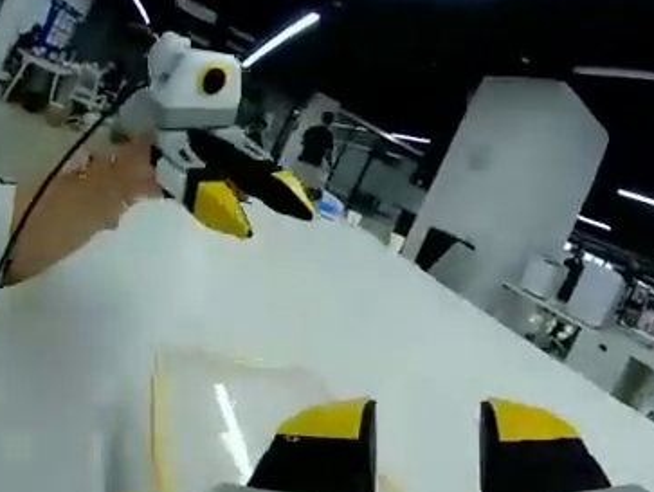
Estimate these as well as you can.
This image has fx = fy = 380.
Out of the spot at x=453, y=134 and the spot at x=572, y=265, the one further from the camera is the spot at x=453, y=134.
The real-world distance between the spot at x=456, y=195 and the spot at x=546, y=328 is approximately 1.51 meters.
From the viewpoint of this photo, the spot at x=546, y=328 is 2.75 meters away.
